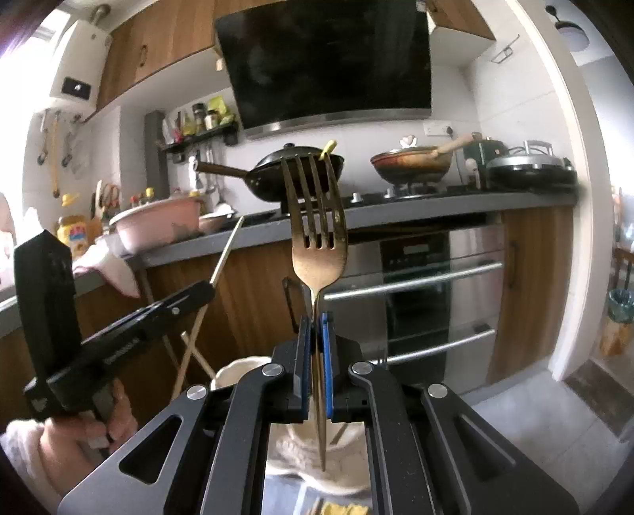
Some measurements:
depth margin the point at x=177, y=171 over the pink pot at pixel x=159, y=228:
541 millimetres.
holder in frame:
Yes.
